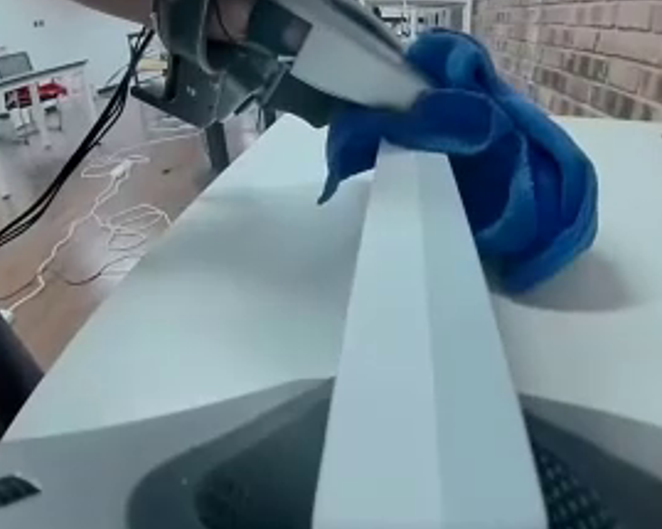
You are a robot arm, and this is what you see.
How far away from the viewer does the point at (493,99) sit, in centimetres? about 14.8 cm
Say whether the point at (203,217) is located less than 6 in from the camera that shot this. no
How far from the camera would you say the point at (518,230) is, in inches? about 5.7 in
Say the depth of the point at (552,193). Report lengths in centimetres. about 14.0 cm
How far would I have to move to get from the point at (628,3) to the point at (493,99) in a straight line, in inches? about 27.4 in
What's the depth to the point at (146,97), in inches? about 8.0 in
